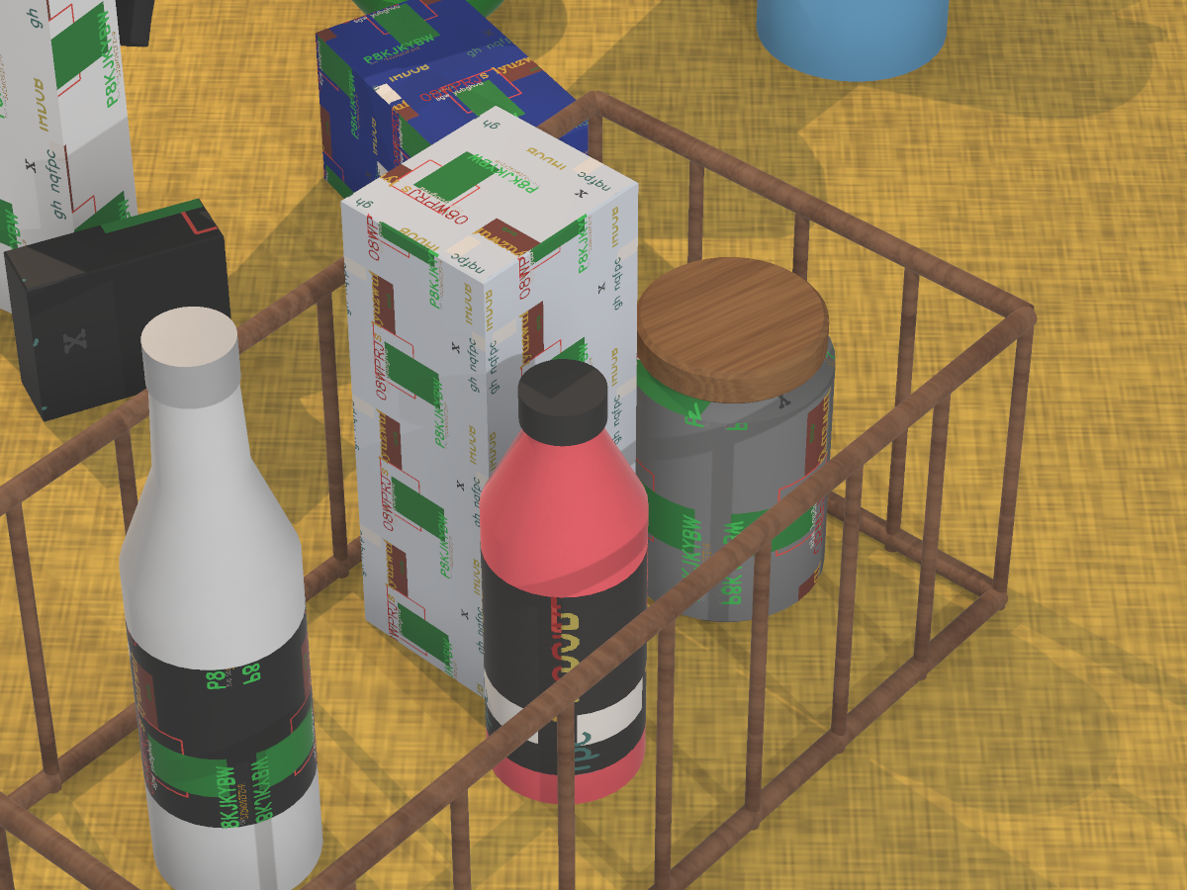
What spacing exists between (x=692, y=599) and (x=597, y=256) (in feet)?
0.468

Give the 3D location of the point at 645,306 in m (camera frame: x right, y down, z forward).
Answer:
(0.019, -0.051, 1.288)

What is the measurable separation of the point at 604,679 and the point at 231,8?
539 mm

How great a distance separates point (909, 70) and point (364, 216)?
1.559 ft

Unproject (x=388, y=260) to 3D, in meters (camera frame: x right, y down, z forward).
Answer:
(-0.070, -0.063, 1.210)

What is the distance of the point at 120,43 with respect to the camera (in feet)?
4.796

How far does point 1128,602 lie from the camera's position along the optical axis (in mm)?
1349

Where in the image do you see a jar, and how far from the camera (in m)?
(732, 423), 1.269 m

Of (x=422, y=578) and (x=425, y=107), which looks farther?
(x=425, y=107)

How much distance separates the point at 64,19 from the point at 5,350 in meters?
0.163

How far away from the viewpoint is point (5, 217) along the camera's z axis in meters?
1.446

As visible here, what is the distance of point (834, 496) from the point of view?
1380 mm

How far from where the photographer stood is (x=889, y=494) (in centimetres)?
135.3

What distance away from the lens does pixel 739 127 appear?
1584mm

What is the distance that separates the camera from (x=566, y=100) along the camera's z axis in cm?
146.5

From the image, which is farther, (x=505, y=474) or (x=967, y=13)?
(x=967, y=13)

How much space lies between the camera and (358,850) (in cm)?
105.5

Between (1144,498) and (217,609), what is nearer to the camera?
(217,609)
